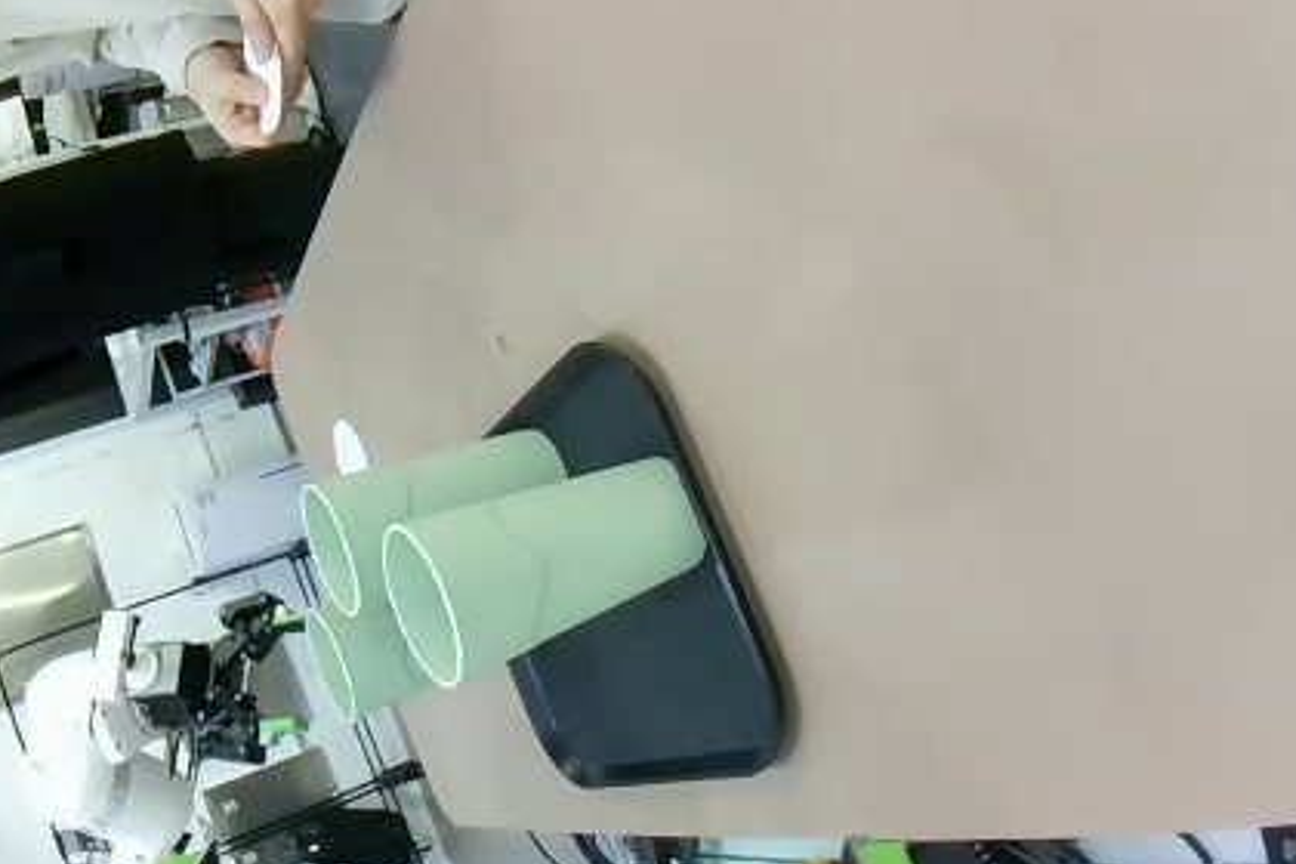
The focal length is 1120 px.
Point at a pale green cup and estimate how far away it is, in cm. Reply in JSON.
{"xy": [495, 578], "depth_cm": 53.4}
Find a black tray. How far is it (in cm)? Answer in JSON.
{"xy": [661, 689], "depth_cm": 69.8}
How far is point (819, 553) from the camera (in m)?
0.53
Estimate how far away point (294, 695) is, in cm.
437.0
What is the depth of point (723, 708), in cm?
64.2
